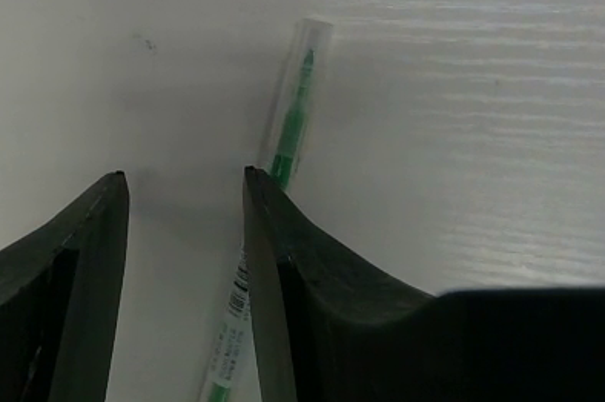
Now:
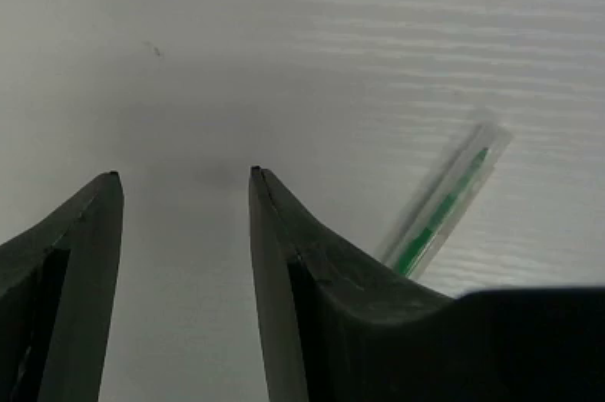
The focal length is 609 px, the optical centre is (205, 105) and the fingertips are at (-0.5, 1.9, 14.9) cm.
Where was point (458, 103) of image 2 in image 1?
[499, 95]
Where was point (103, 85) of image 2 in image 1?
[95, 81]
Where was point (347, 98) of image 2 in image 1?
[367, 91]
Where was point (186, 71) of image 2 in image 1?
[183, 63]
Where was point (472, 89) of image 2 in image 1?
[516, 78]
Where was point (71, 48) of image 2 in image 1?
[58, 41]
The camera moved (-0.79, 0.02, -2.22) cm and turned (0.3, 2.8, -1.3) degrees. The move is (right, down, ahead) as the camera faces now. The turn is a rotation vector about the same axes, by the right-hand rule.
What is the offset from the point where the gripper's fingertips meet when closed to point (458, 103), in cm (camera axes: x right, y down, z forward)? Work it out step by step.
Match in image 1: (499, 95)
Lens distortion: small
Corrected for the turn = (499, 95) rotated by (-0.3, -2.8, 1.3) degrees = (463, 105)
Parallax in x = 463 - 458 = 5 px, too small to triangulate
Depth ≈ 17.1 cm
Right of the camera = (x - centre x) × depth / focal length = (458 - 205) × 17.1 / 609 = 7.1 cm
Down from the camera = (y - centre y) × depth / focal length = (103 - 105) × 17.1 / 609 = -0.1 cm
From the fingertips = (right, down, depth) - fingertips = (7.1, -0.1, 17.1) - (-0.5, 1.9, 14.9) = (7.6, -2.0, 2.2) cm
Is that point where the fingertips would close? no
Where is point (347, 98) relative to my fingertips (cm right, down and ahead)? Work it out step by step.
Match in image 1: (367, 91)
Lens distortion: small
Corrected for the turn = (367, 91) rotated by (-0.3, -2.8, 1.3) degrees = (336, 98)
Parallax in x = 336 - 347 = -11 px
Pixels from centre = 336 - 205 = 131 px
Depth = (focal length × move right - pixels from centre × move ahead) / parallax = (609 × (-0.79) - 131 × (-2.22)) / (-11) = (-481.11 - (-290.82)) / (-11) = -190.29 / (-11) = 17.3 cm
Right of the camera = (x - centre x) × depth / focal length = (347 - 205) × 17.3 / 609 = 4.0 cm
Down from the camera = (y - centre y) × depth / focal length = (98 - 105) × 17.3 / 609 = -0.2 cm
From the fingertips = (right, down, depth) - fingertips = (4.0, -0.2, 17.3) - (-0.5, 1.9, 14.9) = (4.5, -2.1, 2.4) cm
Is that point where the fingertips would close? no
